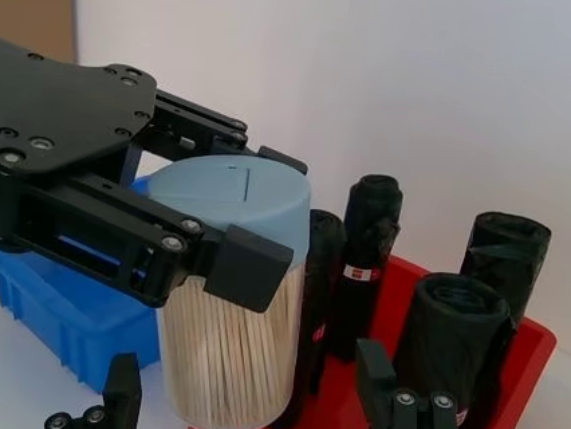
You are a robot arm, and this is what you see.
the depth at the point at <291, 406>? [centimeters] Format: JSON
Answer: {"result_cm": 37.6}
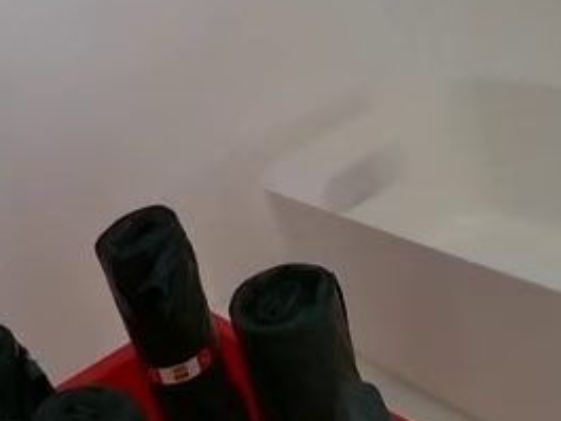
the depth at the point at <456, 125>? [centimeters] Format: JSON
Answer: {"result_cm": 62.7}
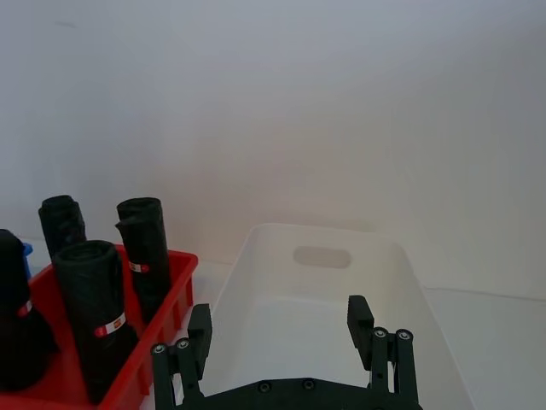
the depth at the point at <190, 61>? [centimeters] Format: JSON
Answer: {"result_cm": 44.5}
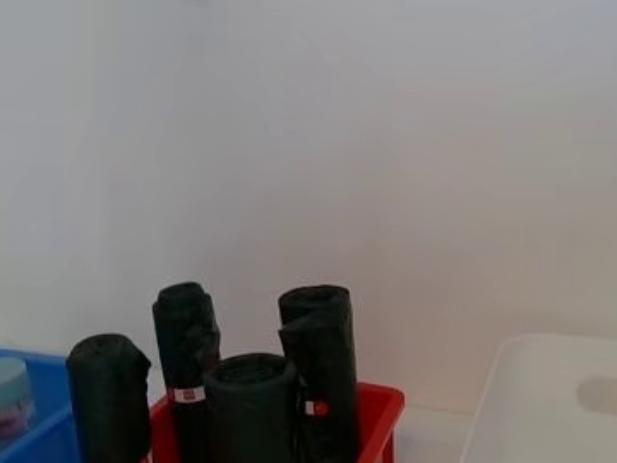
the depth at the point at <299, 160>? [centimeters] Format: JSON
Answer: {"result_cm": 58.1}
